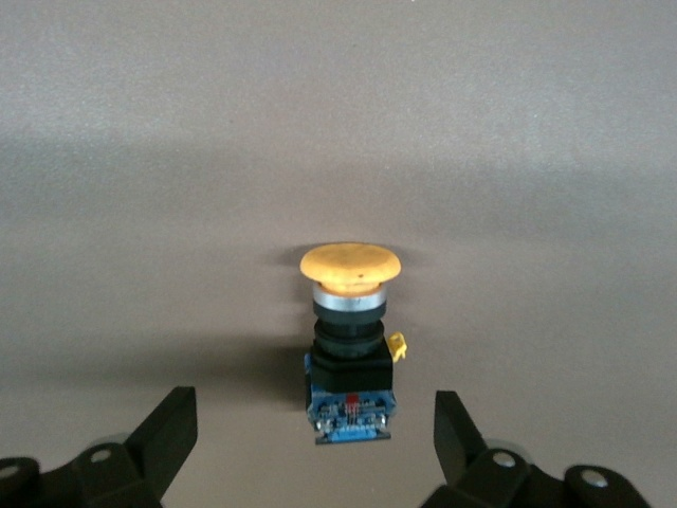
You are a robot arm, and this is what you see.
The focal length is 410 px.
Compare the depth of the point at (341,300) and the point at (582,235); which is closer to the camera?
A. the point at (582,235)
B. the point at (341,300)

B

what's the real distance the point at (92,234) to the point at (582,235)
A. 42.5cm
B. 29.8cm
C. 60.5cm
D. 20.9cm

D

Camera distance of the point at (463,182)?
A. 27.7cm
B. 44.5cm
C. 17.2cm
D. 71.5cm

C

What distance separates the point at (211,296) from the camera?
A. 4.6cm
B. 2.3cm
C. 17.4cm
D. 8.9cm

C

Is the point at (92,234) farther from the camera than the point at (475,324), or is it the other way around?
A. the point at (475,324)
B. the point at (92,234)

A

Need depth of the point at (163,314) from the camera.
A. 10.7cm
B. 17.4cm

B

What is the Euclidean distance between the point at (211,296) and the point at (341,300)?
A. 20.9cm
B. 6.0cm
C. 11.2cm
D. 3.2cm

B

